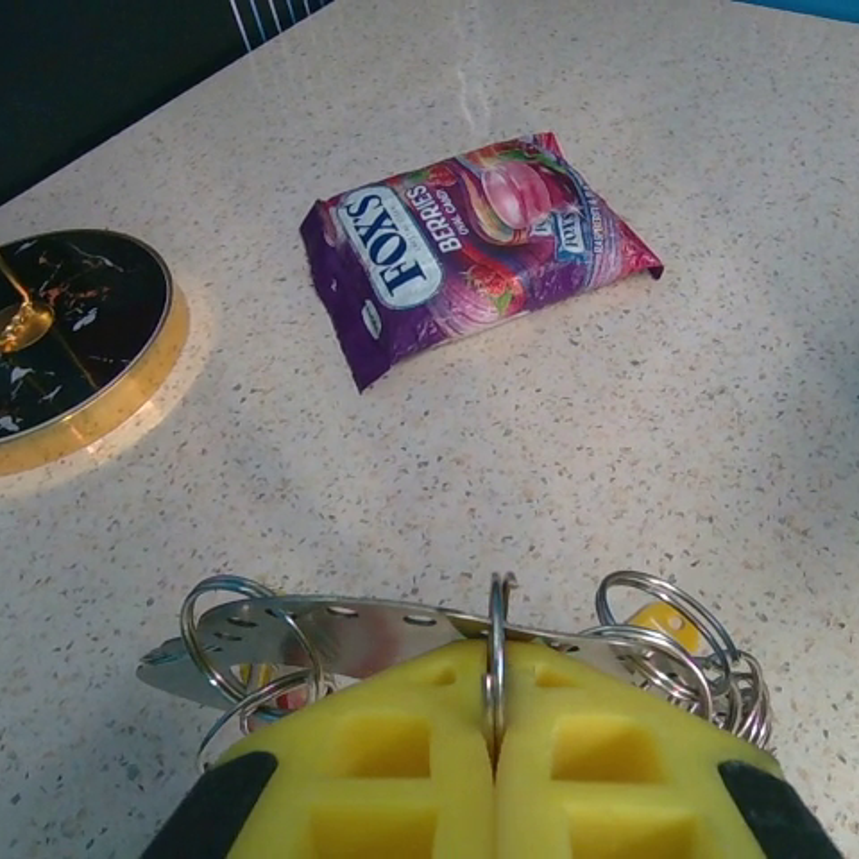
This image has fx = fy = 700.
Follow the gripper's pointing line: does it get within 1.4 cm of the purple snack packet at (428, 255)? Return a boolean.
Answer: false
